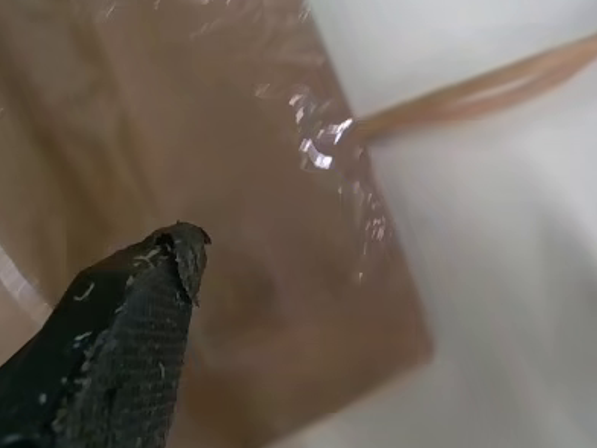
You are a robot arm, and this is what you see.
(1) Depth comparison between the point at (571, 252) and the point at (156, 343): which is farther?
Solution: The point at (571, 252).
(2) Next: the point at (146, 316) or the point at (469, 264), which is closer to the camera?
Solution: The point at (146, 316).
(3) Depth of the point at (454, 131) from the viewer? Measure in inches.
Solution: 5.7 inches.
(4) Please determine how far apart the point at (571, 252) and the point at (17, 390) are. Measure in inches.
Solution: 4.5 inches.
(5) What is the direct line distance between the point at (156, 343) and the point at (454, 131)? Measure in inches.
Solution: 3.6 inches.
